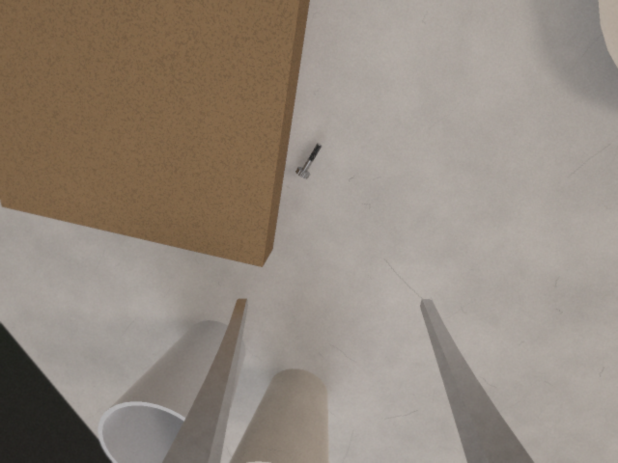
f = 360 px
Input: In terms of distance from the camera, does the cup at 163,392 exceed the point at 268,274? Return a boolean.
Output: False
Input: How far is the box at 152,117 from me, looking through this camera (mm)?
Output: 217 millimeters
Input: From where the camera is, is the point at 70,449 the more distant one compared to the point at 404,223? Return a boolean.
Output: True
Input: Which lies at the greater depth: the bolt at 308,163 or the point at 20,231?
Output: The point at 20,231
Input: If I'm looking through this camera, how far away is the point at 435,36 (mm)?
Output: 205 millimeters
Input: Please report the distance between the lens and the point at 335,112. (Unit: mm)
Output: 229 millimeters
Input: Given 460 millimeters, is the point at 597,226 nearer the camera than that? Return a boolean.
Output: True
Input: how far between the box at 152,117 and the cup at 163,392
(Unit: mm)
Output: 166 millimeters
